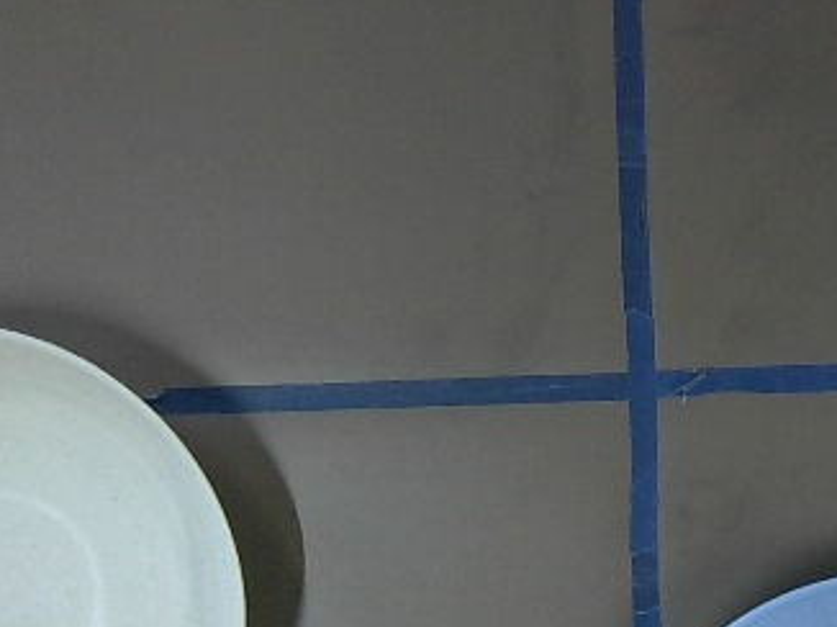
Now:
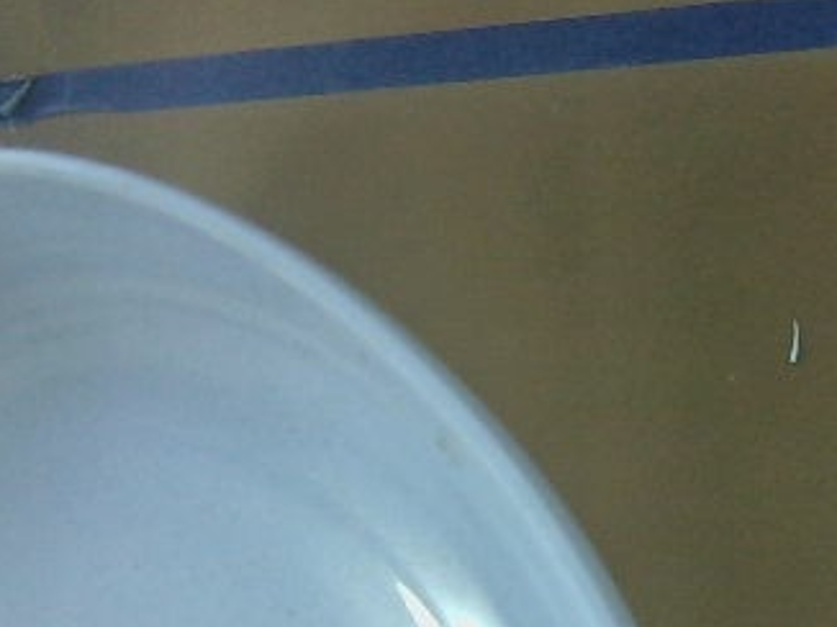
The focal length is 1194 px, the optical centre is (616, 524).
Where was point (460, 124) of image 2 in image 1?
out of view
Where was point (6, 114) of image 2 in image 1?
[683, 388]
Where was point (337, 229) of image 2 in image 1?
out of view
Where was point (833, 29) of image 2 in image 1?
out of view
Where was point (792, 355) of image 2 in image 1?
out of view
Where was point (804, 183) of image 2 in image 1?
out of view
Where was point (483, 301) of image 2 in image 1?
out of view
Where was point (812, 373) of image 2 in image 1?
out of view
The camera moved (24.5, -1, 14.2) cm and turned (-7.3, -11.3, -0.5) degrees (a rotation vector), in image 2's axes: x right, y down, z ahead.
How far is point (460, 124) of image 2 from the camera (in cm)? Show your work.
Same point in image 1: out of view, so can't triangulate
Estimated depth: about 24.6 cm
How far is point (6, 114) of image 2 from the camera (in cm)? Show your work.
Same point in image 1: (683, 388)
Lens distortion: small
With the camera's turn undone = (683, 388) rotated by (7.3, 11.3, 0.5) degrees = (932, 225)
Shift in x = 932 - 6 = 926 px
Pixels from centre = 932 - 616 = 316 px
Depth = (focal length * move right - pixels from centre * move ahead) / shift = (1194 * 24.5 - 316 * 14.2) / 926 = (29253 - 4487.2) / 926 = 24765.8 / 926 = 26.7 cm
